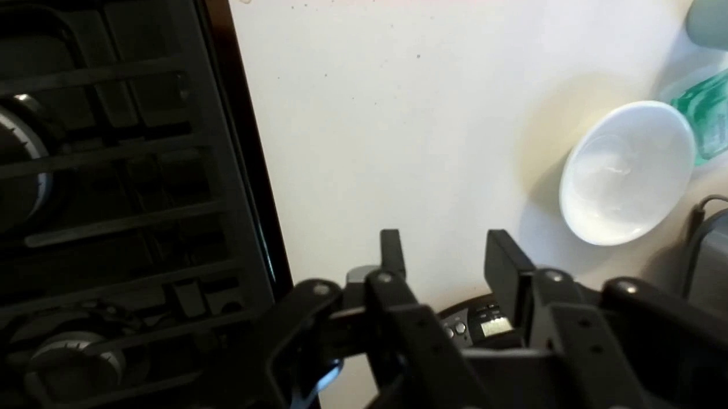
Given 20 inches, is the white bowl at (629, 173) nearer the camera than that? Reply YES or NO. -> YES
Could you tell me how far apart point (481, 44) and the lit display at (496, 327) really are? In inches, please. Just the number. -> 10.2
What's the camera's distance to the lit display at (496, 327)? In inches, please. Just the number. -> 16.0
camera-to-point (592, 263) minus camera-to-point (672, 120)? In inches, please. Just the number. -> 3.4
